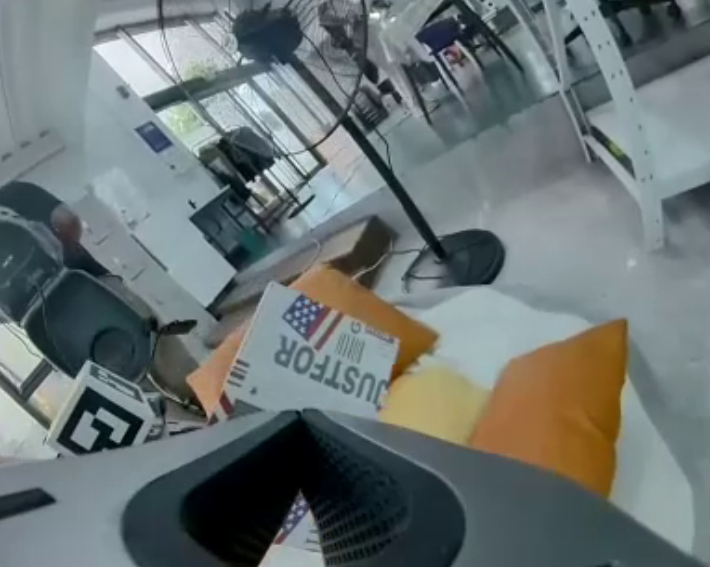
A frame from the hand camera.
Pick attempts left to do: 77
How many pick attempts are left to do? There are 77 pick attempts left to do.
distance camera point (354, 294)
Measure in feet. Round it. 2ft.
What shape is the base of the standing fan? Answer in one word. Round
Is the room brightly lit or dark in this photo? The room is brightly lit, with daylight showing through the windows.
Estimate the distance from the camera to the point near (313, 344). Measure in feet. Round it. 1ft.
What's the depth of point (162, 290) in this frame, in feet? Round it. 7ft.
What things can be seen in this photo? There are orange cushions, a yellow cushion, a white package with a flag design, a standing fan, a black chair, a cube with a black and white pattern, and a white shelf.
